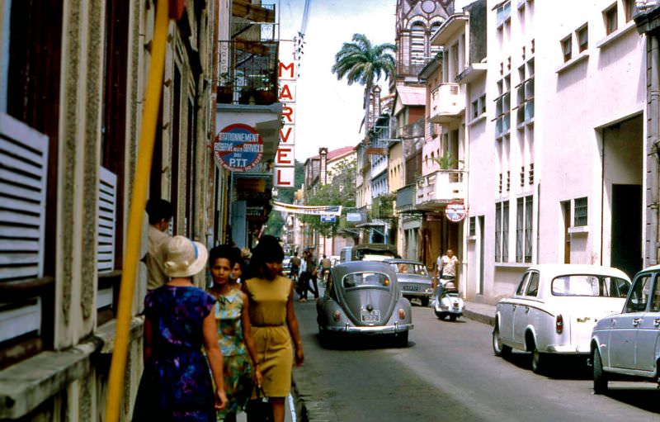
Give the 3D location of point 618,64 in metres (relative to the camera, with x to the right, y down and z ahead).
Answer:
(7.11, -3.60, 24.83)

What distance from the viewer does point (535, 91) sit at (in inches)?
1287

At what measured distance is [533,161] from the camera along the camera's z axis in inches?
1308

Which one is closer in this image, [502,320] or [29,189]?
[29,189]

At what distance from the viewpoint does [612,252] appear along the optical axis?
84.8 feet

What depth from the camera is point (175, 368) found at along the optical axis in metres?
5.52

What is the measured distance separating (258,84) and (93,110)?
19.0 meters

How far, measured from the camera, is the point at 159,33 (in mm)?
3602

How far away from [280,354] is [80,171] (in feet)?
9.07

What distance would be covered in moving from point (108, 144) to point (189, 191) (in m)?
8.51

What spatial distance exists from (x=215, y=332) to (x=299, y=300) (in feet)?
110

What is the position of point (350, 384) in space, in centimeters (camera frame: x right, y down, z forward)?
(28, 237, 1377)

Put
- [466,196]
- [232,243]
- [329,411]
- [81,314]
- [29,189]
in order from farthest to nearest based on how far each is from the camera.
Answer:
[466,196] → [232,243] → [329,411] → [81,314] → [29,189]

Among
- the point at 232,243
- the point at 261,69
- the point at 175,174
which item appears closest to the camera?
the point at 175,174

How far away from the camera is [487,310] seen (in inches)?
1261

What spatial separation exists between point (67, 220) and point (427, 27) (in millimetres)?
73419

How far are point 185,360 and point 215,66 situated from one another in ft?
59.0

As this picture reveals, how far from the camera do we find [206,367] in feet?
18.5

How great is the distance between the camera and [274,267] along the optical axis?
8016mm

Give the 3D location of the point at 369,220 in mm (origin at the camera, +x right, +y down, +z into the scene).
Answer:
(2944, 744, 75625)

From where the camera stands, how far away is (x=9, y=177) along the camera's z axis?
4578 millimetres

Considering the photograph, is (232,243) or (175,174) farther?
(232,243)

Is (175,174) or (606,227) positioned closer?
(175,174)
